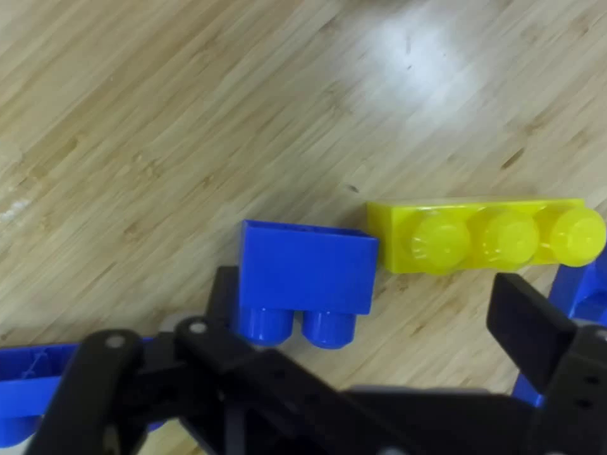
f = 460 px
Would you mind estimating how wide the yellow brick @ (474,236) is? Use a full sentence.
From the image, the width of the yellow brick @ (474,236) is estimated at 3 cm.
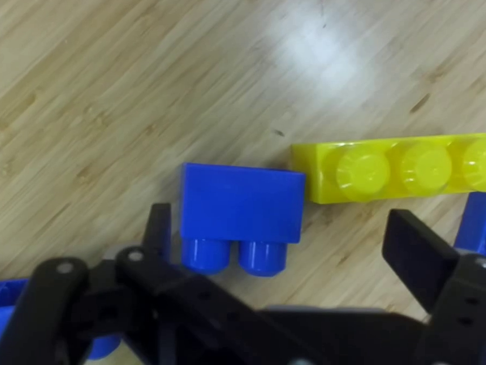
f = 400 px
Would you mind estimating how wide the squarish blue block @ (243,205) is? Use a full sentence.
From the image, the width of the squarish blue block @ (243,205) is estimated at 6 cm.
